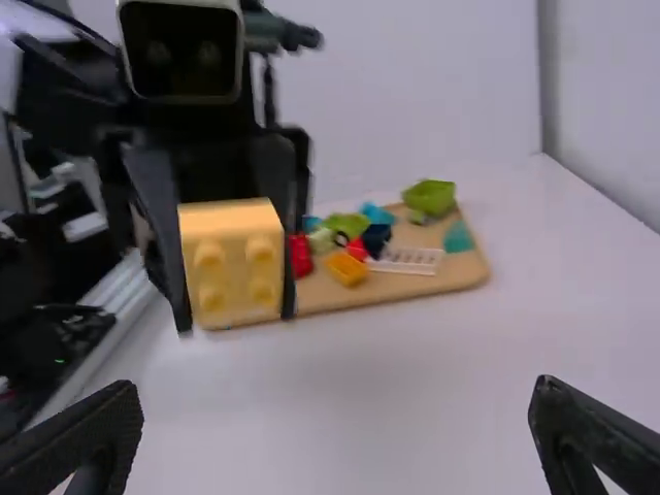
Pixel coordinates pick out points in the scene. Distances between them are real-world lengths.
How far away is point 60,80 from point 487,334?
0.395 m

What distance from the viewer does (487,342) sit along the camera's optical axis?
384 millimetres

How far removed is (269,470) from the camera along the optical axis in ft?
1.063

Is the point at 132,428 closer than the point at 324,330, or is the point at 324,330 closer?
the point at 132,428

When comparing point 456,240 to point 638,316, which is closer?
point 638,316

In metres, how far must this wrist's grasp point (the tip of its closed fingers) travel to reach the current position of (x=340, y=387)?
0.303

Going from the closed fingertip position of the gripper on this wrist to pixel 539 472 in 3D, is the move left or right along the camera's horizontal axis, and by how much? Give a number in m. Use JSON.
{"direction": "right", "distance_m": 0.140}

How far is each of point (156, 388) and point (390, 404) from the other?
269 millimetres

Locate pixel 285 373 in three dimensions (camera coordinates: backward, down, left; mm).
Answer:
(-421, 126, 48)

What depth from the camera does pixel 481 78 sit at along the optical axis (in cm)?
73.4

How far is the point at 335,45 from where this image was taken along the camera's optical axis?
723 mm

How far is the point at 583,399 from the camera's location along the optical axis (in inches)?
3.03

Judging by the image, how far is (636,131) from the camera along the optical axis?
508mm

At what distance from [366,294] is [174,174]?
14.24 inches

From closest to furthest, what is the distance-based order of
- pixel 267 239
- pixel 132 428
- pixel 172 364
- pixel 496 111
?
1. pixel 132 428
2. pixel 267 239
3. pixel 172 364
4. pixel 496 111

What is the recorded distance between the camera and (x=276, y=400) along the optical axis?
390 millimetres

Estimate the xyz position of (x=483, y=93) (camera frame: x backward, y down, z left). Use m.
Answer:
(-0.745, -0.295, -0.281)

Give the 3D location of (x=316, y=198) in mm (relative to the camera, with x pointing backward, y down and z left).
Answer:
(-859, -114, 32)

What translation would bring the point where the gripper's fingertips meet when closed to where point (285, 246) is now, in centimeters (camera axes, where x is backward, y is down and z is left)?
(-5.4, -3.7, 1.8)

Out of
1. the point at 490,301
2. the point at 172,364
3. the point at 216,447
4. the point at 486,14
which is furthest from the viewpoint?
the point at 486,14

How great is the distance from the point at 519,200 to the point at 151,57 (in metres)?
0.593

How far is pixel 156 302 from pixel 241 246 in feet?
1.822

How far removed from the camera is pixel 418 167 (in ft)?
2.684

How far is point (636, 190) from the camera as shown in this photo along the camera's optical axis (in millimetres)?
528

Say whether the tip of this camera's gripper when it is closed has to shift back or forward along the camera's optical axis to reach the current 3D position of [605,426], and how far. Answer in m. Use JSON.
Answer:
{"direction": "back", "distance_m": 0.026}

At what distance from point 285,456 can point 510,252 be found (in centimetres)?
36.1

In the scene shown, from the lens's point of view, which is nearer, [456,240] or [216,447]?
[216,447]
